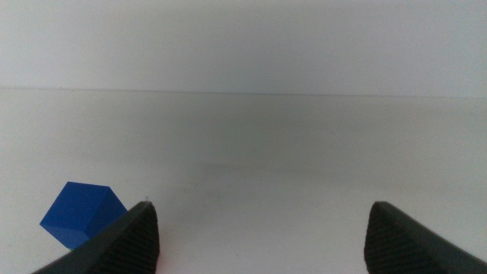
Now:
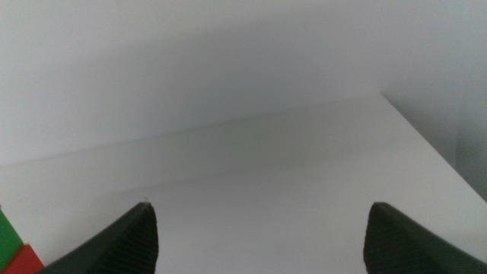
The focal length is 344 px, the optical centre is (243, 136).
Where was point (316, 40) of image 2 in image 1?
[455, 36]
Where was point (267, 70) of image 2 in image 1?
[383, 56]
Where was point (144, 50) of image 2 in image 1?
[250, 14]
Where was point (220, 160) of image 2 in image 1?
[312, 155]
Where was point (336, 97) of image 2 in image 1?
[452, 96]
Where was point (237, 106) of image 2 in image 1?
[337, 85]
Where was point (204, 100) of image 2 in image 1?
[302, 73]
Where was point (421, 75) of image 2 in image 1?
out of view
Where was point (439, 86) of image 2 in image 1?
out of view
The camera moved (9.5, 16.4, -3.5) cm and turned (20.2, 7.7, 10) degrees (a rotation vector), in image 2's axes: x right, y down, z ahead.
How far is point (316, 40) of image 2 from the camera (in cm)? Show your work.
Match in image 1: (455, 36)
Lens distortion: small
Corrected for the turn = (455, 36) rotated by (-20.2, -7.7, -10) degrees = (379, 135)
Parallax in y = 135 - 40 = 95 px
Pixels from centre = 135 - 136 = -1 px
Depth = (focal length * move down - pixels from centre * move ahead) / parallax = (344 * 16.4 - (-1) * (-3.5)) / 95 = (5641.6 - 3.5) / 95 = 5638.1 / 95 = 59.3 cm
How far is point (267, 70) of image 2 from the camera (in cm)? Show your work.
Match in image 1: (383, 56)
Lens distortion: small
Corrected for the turn = (383, 56) rotated by (-20.2, -7.7, -10) degrees = (324, 162)
Parallax in y = 162 - 70 = 92 px
Pixels from centre = 162 - 136 = 26 px
Depth = (focal length * move down - pixels from centre * move ahead) / parallax = (344 * 16.4 - 26 * (-3.5)) / 92 = (5641.6 - (-91)) / 92 = 5732.6 / 92 = 62.3 cm
